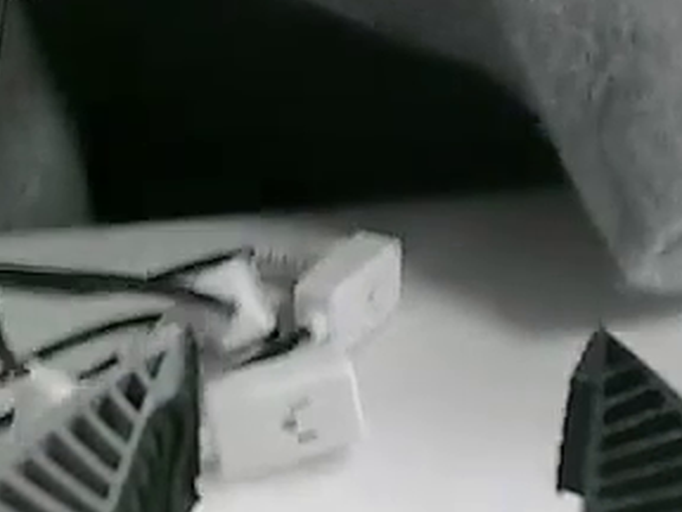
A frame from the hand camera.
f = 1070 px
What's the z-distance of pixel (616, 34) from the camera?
36.6 cm.
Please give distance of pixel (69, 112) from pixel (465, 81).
19.3 cm.
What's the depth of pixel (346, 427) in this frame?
35.1 cm.
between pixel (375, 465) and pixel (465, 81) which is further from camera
Pixel (465, 81).
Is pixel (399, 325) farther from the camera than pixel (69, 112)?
No.
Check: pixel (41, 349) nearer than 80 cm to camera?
Yes.
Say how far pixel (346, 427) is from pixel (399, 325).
7.7 cm.
